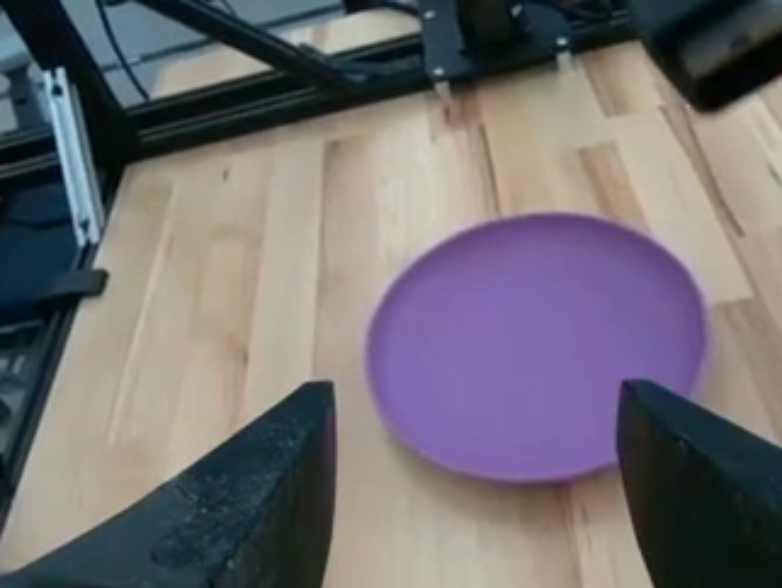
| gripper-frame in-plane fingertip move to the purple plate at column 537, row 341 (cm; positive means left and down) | (-6, 15) |
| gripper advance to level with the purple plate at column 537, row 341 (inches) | 13 |
